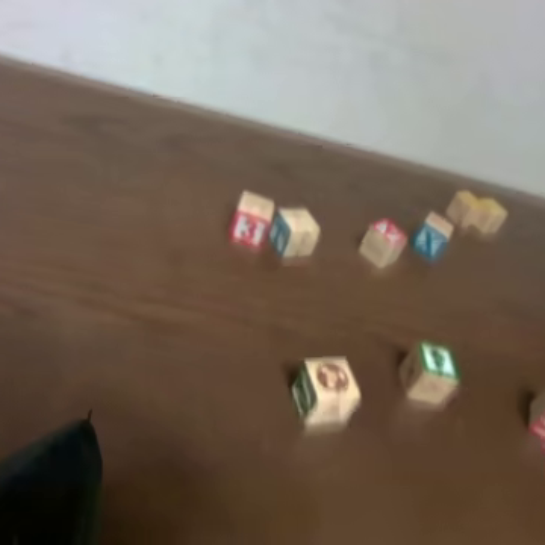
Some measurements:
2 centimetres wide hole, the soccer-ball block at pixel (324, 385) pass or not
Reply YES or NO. NO
